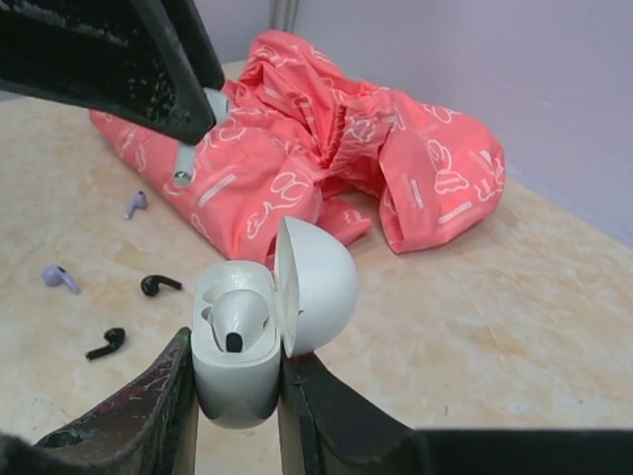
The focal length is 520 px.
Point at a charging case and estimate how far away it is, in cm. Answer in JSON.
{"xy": [308, 291], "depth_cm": 10.8}
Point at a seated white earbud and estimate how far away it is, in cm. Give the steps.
Pixel: (238, 319)
Opposite edges: (212, 329), (269, 310)
Apparent span = sqrt((269 - 212)^2 + (329 - 310)^2) = 60 px
True span ≈ 1.4 cm
Depth = focal length * true span / apparent span = 520 * 1.4 / 60 = 12.1 cm
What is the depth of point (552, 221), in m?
0.565
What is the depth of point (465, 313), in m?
0.441
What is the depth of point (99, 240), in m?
0.454
